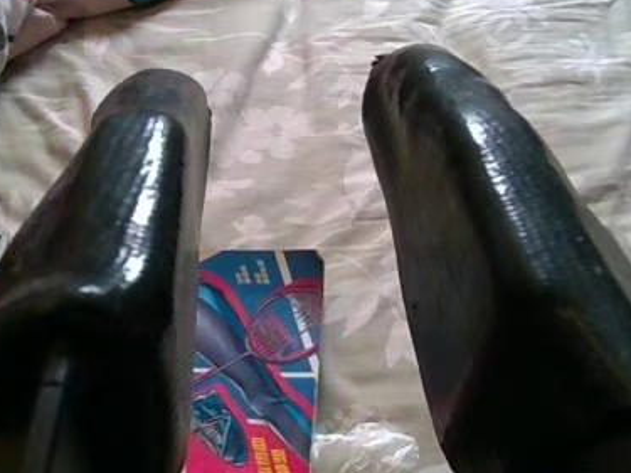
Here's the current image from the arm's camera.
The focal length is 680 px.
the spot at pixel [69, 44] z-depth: 565 mm.
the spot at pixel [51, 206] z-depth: 78 mm.
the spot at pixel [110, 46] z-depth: 568 mm.
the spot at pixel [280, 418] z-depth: 331 mm.
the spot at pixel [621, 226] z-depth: 443 mm.
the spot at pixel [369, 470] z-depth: 320 mm.
